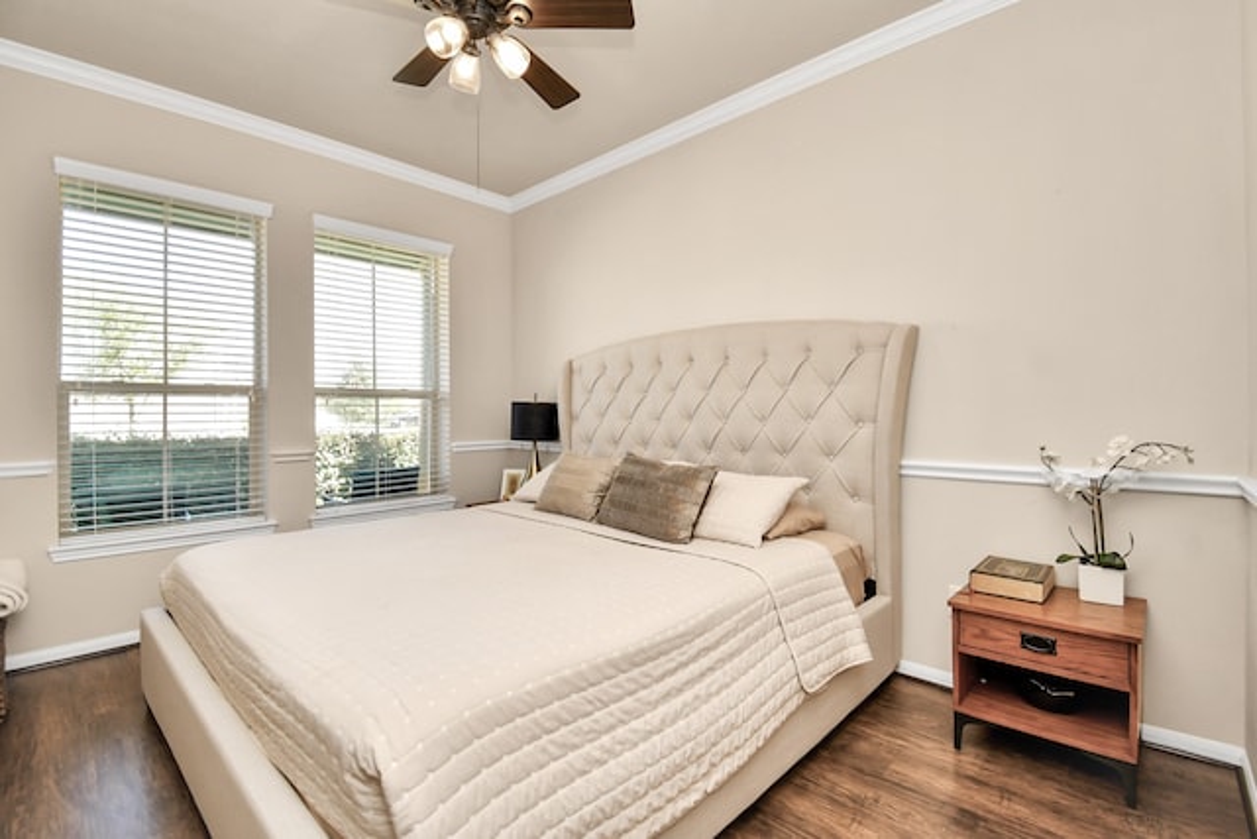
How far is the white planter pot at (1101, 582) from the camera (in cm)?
196.2
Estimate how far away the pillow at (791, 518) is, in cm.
251.3
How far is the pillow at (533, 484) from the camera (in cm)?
341.4
